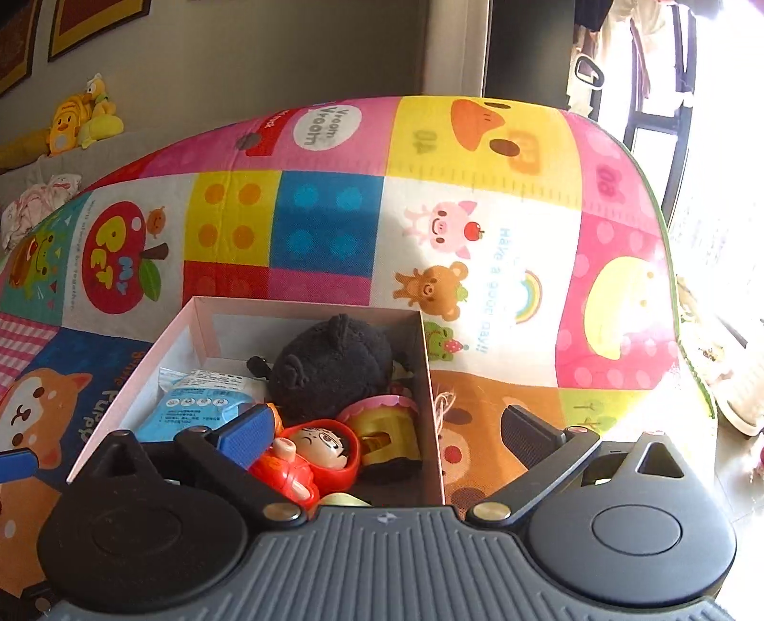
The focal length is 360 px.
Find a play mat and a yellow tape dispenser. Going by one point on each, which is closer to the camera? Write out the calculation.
Play mat: pixel (334, 225), depth ≈ 32.1 cm
Yellow tape dispenser: pixel (387, 430), depth ≈ 20.9 cm
Compare the depths: 20.9 < 32.1
Closer to the camera: yellow tape dispenser
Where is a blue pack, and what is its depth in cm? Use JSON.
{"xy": [200, 401], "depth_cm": 18.8}
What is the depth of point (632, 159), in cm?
31.6
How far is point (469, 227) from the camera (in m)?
0.32
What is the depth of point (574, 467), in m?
0.07
